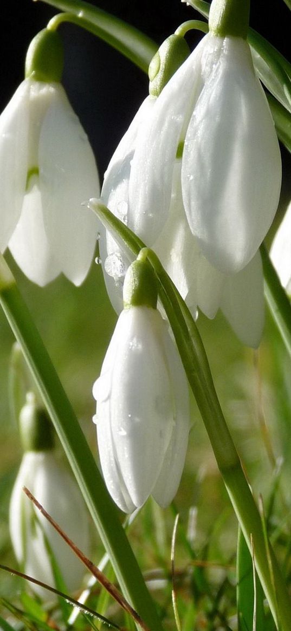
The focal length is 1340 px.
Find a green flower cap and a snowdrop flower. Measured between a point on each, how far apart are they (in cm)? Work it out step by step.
Green flower cap: pixel (167, 62), depth ≈ 11.4 cm
Snowdrop flower: pixel (123, 167), depth ≈ 11.4 cm
Gap across the image ≈ 1.0 cm
Depth gap = 11.4 − 11.4 = 0.0 cm
Straight-line distance = √(gap across the image² + depth gap²) = √(1.0² + 0.0²) = 1.0 cm
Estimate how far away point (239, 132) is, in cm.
10.5
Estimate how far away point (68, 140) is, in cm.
12.3
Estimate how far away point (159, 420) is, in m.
0.105
